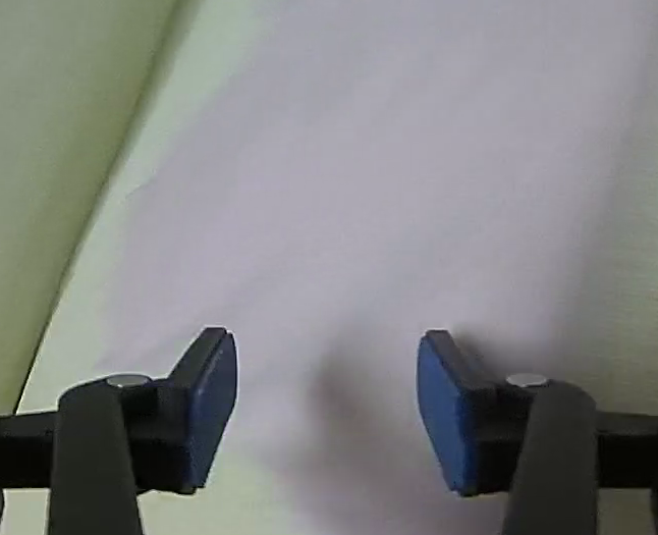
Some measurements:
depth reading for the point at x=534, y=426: 9.4 cm
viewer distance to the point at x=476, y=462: 10.2 cm
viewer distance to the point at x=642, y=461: 9.2 cm
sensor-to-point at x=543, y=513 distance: 7.4 cm
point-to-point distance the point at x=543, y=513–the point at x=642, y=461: 2.6 cm
